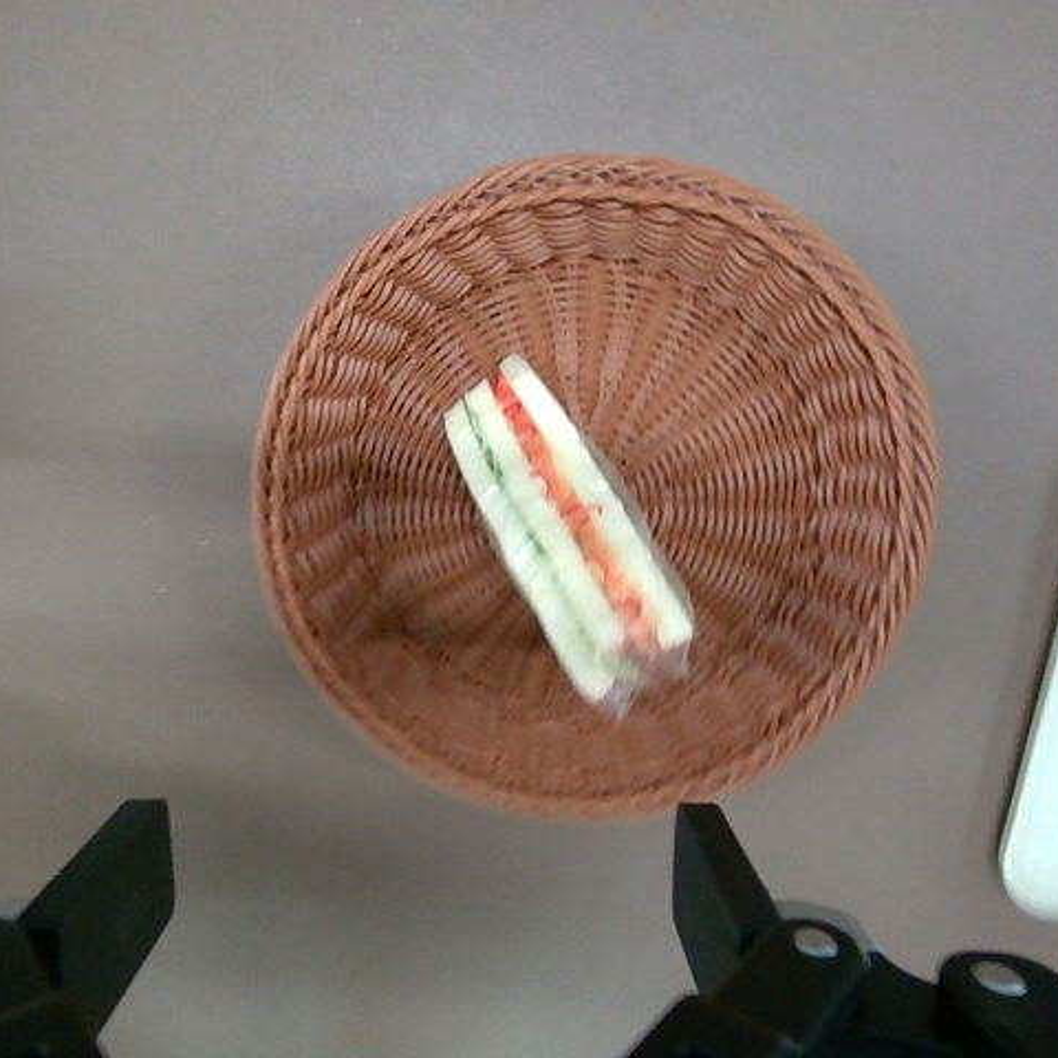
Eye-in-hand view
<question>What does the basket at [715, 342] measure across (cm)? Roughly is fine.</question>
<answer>About 29 centimetres</answer>
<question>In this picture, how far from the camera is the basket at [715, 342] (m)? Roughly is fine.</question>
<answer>About 0.39 metres</answer>
